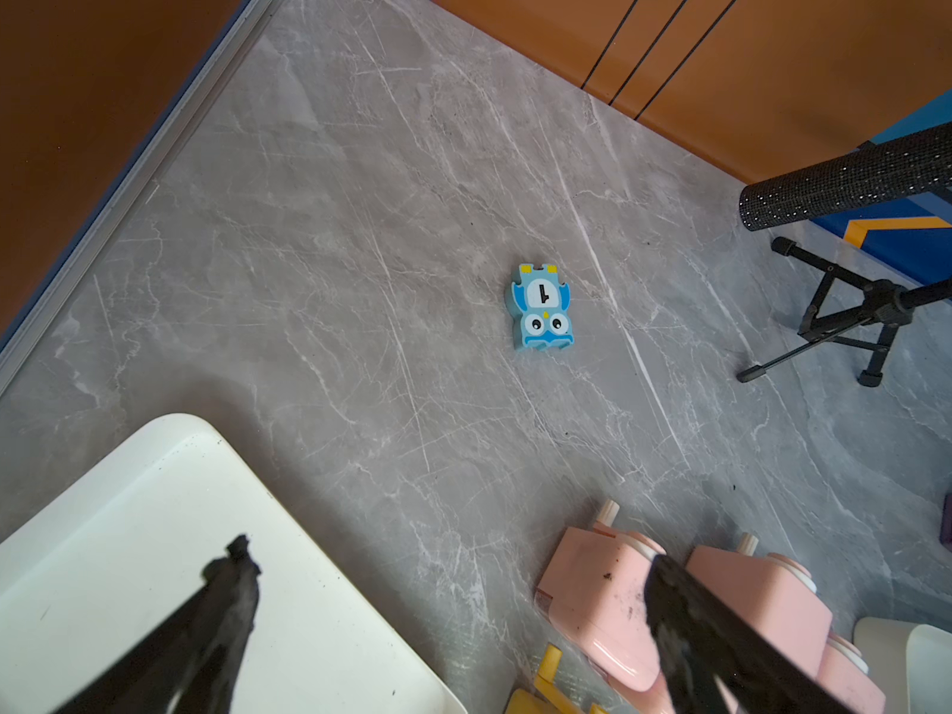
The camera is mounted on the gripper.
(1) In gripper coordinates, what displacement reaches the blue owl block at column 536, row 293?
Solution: 3 inches to the right, 1 inch down, 10 inches forward
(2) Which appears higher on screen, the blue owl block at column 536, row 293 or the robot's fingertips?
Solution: the blue owl block at column 536, row 293
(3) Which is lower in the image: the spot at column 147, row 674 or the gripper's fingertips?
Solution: the spot at column 147, row 674
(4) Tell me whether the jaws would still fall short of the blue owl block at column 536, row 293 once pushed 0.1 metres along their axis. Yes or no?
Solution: yes
